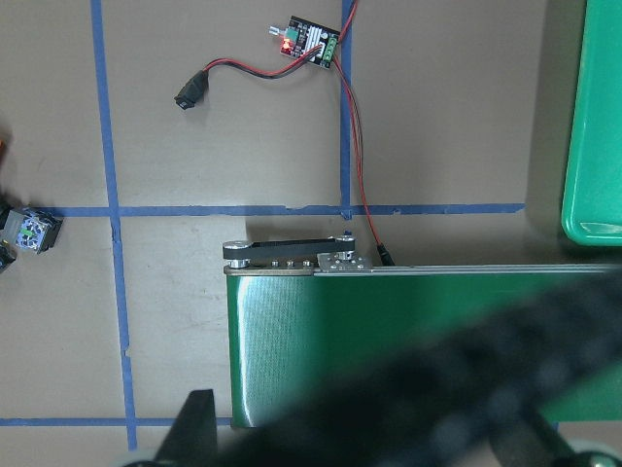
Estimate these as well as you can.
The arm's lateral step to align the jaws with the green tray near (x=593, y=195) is 272 mm right.
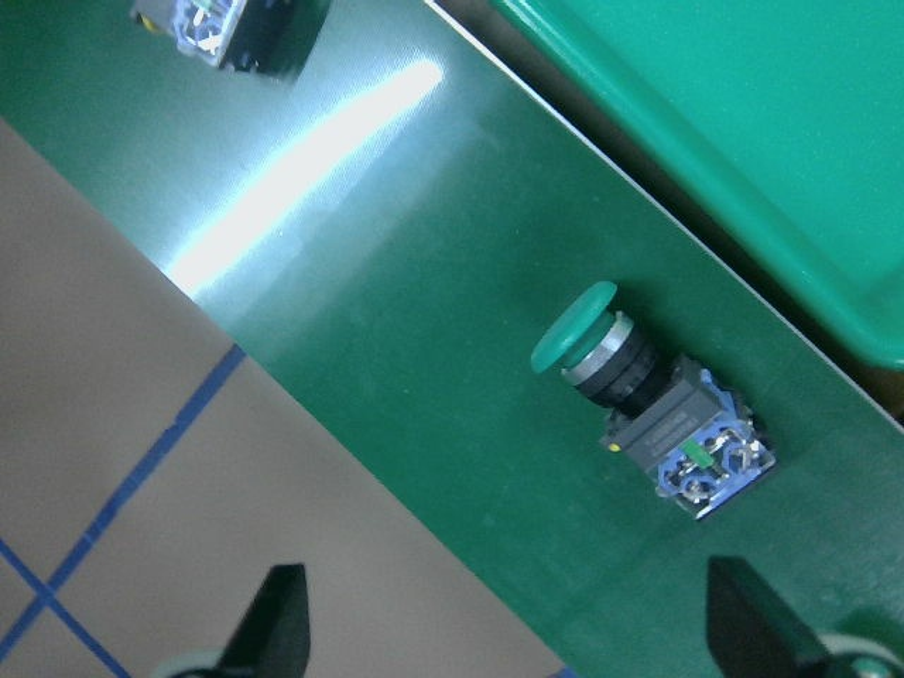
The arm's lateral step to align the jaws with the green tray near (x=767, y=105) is 112 mm right.
